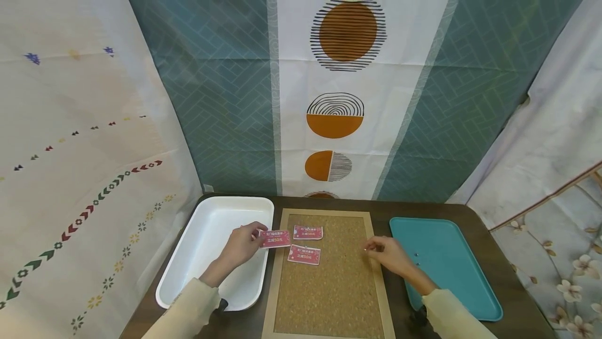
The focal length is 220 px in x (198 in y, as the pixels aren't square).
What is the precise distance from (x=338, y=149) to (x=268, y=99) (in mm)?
260

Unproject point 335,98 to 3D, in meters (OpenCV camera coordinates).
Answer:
(0.081, -0.203, 0.567)

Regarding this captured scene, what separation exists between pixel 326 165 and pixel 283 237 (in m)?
0.276

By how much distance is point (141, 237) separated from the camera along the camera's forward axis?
598mm

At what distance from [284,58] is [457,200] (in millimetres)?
767

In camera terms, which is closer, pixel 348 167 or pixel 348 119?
pixel 348 119

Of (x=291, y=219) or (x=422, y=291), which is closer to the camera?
(x=422, y=291)

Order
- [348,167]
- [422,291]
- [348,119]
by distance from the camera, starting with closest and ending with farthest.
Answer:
1. [422,291]
2. [348,119]
3. [348,167]

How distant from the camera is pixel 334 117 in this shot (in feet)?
1.963

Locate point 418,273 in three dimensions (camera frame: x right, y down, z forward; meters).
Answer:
(0.257, 0.257, 0.496)

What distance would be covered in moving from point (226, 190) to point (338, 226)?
0.429 metres

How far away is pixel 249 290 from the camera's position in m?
0.539

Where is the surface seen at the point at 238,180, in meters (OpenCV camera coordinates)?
(-0.229, 0.042, 0.778)

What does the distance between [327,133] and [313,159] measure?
4.36 inches

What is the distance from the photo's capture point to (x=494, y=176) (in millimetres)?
688

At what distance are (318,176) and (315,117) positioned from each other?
0.234 m

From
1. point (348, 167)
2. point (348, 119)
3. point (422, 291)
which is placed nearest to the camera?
point (422, 291)

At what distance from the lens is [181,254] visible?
0.610 meters

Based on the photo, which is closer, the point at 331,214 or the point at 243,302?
the point at 243,302

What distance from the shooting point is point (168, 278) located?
21.93 inches

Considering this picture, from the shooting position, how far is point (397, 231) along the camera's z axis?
697 mm

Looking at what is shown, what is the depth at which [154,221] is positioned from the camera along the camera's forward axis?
25.68 inches

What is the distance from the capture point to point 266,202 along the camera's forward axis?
0.717 meters
